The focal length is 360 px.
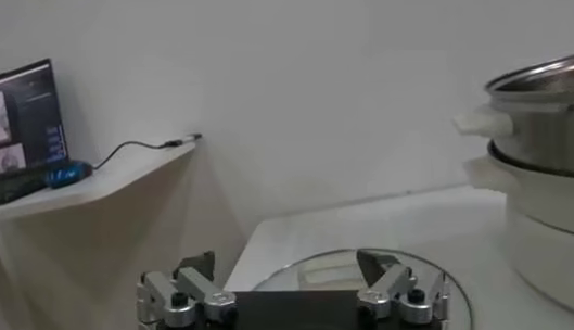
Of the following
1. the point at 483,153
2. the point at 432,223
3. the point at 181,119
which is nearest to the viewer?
the point at 432,223

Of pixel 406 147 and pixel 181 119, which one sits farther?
pixel 181 119

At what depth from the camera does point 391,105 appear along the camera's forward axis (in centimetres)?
70.0

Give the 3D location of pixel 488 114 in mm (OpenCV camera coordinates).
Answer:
(203, -50, 373)

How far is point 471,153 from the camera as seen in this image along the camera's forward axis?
0.70 m

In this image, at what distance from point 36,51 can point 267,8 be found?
0.55m

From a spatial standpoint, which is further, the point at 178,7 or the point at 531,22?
the point at 178,7

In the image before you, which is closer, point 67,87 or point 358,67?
point 358,67

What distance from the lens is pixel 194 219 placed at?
0.82 metres

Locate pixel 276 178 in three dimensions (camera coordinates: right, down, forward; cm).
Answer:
(-2.5, 3.0, 77.0)

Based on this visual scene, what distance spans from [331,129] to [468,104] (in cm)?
25.2

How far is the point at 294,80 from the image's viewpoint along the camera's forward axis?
0.71 meters

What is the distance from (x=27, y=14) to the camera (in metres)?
0.77

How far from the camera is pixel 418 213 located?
640 millimetres

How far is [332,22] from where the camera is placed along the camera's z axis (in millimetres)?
679

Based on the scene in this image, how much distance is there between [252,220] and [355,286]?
41.8 centimetres

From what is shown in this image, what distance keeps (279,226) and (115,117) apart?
447mm

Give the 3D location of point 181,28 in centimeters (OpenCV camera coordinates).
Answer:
(-21.6, -27.7, 72.6)

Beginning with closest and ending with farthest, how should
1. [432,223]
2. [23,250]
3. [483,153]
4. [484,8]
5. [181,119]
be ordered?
1. [432,223]
2. [484,8]
3. [483,153]
4. [181,119]
5. [23,250]

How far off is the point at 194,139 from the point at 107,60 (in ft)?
0.87

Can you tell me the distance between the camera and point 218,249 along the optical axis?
2.725 ft

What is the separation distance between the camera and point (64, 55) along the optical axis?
2.571 ft

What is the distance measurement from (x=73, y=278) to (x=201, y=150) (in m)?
0.53
